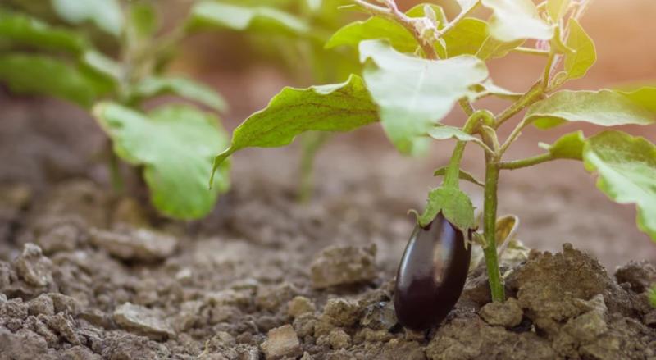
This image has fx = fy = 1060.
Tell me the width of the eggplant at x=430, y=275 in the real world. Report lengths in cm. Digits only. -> 6.5
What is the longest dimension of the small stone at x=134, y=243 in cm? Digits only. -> 11.5
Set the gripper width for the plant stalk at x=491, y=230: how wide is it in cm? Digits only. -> 1.1
